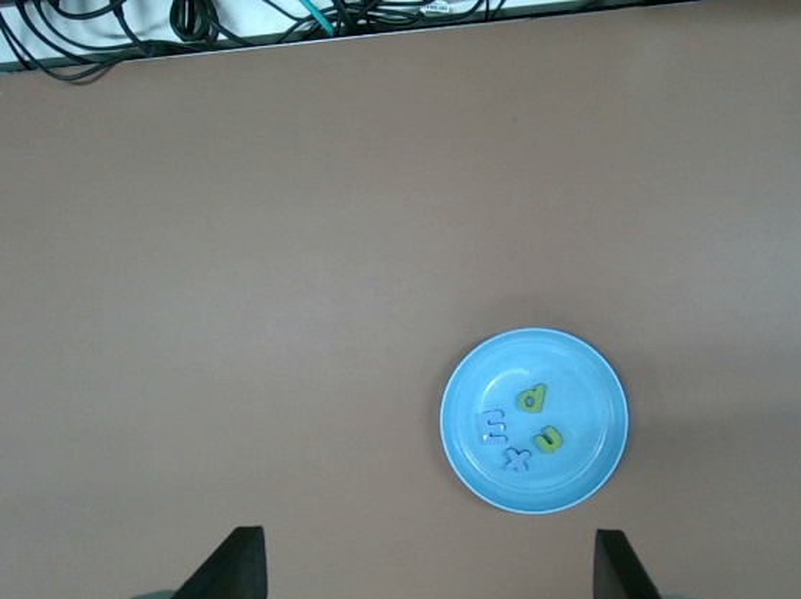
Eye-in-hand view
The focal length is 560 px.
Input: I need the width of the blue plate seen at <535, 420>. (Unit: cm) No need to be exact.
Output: 20 centimetres
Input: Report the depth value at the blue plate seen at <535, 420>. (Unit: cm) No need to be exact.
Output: 61 centimetres
